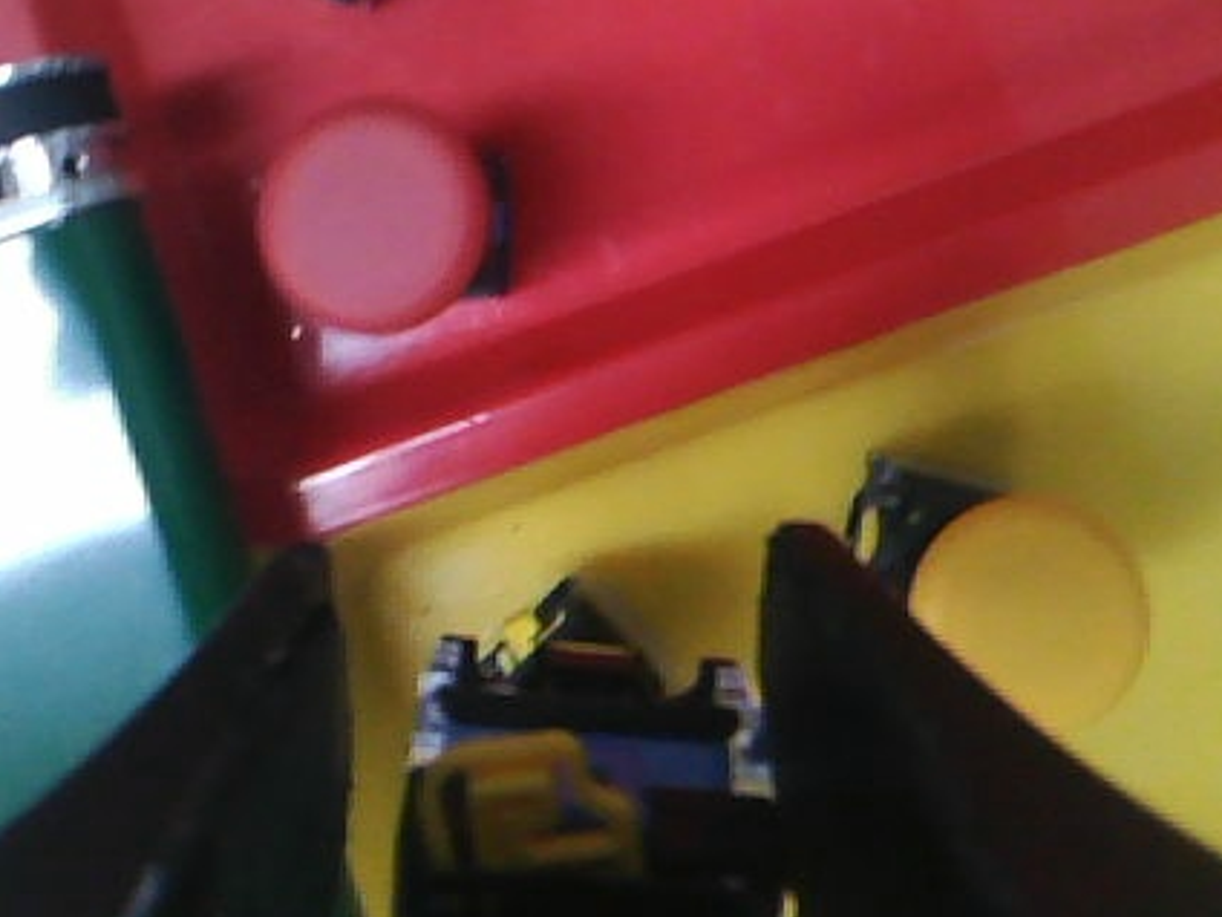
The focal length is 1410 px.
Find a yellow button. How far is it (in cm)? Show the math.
Pixel: (1027, 589)
Edges: (953, 522), (1132, 681)
Span in the image = √((1132 - 953)² + (681 - 522)²) = 239 px
Physical span ≈ 3.8 cm
Depth = focal length × physical span / span in the image = 1410 × 3.8 / 239 = 22.4 cm
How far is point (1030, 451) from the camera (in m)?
0.308
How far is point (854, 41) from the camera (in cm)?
31.1
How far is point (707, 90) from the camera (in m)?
0.312
